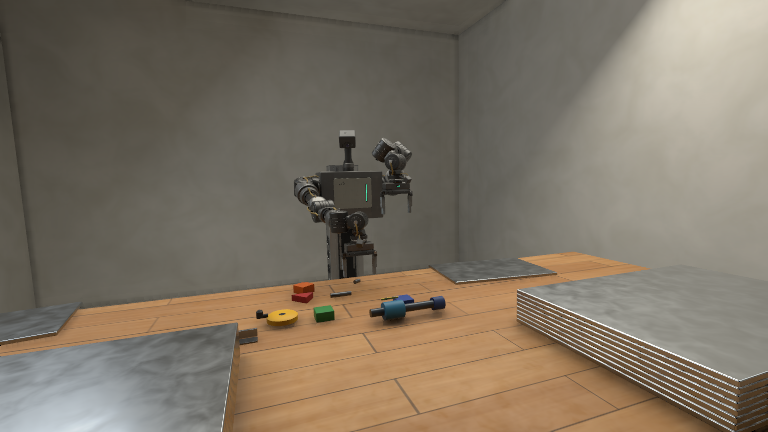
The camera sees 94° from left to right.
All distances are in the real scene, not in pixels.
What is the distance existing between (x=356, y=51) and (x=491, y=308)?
12.309 feet

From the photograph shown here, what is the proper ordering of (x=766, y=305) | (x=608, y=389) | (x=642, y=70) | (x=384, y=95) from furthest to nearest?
(x=384, y=95), (x=642, y=70), (x=766, y=305), (x=608, y=389)

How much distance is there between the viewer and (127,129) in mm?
3438

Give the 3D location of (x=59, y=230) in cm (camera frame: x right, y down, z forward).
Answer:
(-303.4, 13.6, 333.2)

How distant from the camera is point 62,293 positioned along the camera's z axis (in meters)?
3.382

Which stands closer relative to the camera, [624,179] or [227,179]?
[624,179]

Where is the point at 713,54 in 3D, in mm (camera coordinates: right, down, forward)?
(1882, -923, 2036)

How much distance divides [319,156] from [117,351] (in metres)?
3.492

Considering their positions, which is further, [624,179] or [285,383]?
[624,179]

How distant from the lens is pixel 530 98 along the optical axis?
3394 millimetres

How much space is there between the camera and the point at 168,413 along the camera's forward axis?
0.520 m

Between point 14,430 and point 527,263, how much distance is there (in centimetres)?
164.9

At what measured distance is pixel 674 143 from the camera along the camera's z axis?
225.1cm

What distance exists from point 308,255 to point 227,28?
8.305 ft

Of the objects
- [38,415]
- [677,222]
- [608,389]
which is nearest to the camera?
[38,415]

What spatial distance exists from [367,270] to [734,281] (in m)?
3.602

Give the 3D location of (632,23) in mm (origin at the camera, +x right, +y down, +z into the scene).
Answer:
(1711, -1326, 2454)

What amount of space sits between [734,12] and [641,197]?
1.118 m

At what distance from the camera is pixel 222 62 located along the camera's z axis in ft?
12.004

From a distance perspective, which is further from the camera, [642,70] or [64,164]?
[64,164]

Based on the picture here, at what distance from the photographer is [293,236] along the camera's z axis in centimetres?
405.4

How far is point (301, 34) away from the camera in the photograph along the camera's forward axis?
3890 mm

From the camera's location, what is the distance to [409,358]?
82.8cm
